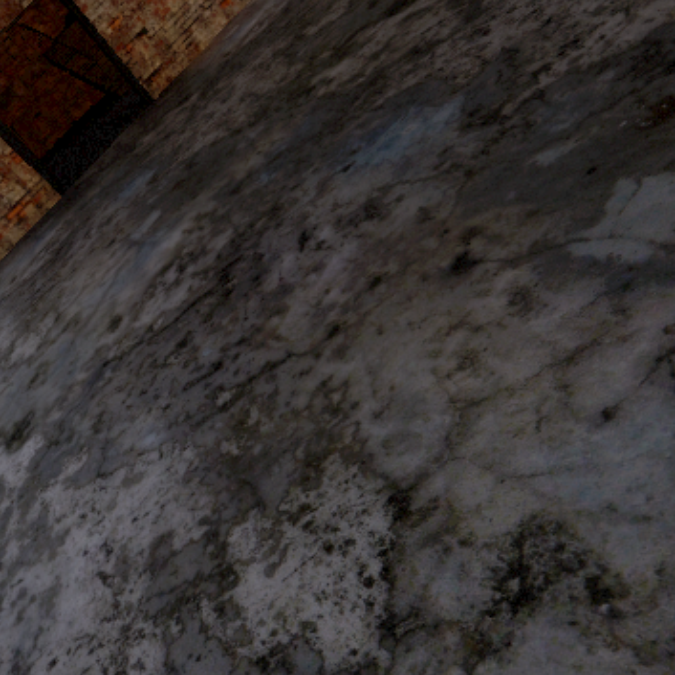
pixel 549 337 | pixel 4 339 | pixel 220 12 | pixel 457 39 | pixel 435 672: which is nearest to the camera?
pixel 435 672

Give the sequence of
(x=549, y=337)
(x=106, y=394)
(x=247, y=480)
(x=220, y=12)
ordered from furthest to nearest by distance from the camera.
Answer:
(x=220, y=12)
(x=106, y=394)
(x=247, y=480)
(x=549, y=337)

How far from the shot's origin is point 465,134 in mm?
3125

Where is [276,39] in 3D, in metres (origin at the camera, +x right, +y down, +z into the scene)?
(-0.78, -3.56, 7.71)

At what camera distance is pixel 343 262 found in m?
2.96

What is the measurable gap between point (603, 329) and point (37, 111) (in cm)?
1964

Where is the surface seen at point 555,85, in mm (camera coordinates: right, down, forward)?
(950, -1105, 2949)

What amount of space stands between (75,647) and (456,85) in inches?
132

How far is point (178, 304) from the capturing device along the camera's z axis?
3.82 m

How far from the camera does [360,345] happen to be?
95.5 inches

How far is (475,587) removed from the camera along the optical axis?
1473 millimetres

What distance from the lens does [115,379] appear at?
3.61m

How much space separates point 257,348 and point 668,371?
1.74 m

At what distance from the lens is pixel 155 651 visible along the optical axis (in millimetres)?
1891

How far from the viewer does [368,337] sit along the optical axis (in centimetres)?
243

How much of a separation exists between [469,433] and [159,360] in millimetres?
2139

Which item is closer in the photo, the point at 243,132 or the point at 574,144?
the point at 574,144

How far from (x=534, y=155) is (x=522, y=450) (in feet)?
4.74

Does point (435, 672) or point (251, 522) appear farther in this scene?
point (251, 522)

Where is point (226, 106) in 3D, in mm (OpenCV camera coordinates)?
(-1254, -2515, 6906)

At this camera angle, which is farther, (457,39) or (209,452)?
(457,39)

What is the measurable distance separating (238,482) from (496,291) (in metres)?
1.16

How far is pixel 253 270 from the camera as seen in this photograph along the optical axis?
3.51m
